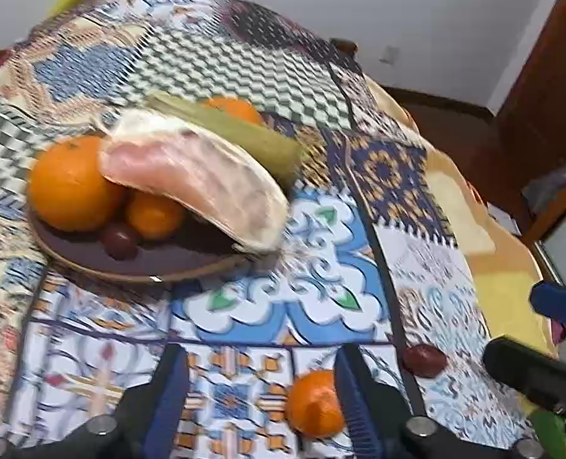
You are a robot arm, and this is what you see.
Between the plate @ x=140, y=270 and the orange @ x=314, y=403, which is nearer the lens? The orange.
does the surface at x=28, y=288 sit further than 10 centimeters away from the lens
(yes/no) Yes.
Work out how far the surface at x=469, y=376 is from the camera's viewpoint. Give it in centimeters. 20.7 centimeters.
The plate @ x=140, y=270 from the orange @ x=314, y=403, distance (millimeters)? 118 millimeters.
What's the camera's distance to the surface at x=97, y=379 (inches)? 6.4 inches.
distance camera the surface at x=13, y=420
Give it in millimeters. 131 millimeters.
